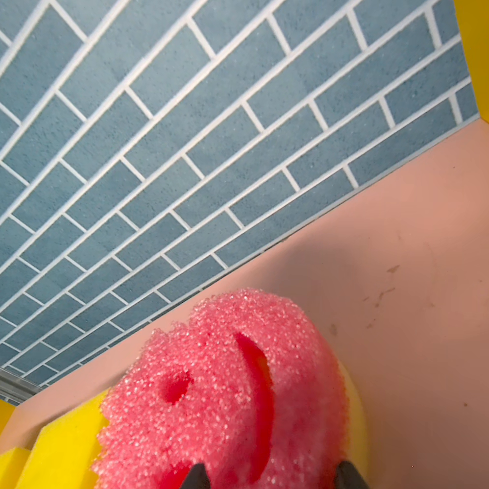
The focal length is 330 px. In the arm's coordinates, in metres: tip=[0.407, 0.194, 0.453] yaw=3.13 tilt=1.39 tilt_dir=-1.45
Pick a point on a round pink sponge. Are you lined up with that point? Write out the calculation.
Round pink sponge: pixel (229, 395)
Spot straight below the gripper: (264, 479)
Offset right in the picture: about -0.001 m
Offset up in the picture: about 0.017 m
Picture right, in the arm's axes = (cos(yaw), sin(yaw)) = (cos(3.13), sin(3.13)) = (-1.000, 0.012)
Picture up, in the arm's axes = (-sin(yaw), cos(yaw)) = (-0.012, -1.000)
Move = offset right * picture right + offset up * picture up = -0.001 * (-1.000, 0.012) + 0.017 * (-0.012, -1.000) = (0.001, -0.017) m
Goal = tip + move = (0.407, 0.194) + (0.001, -0.017) = (0.408, 0.177) m
Length of the move = sqrt(0.001^2 + (-0.017)^2) = 0.017 m
Lined up (within 0.02 m)? 0.017 < 0.02, so yes
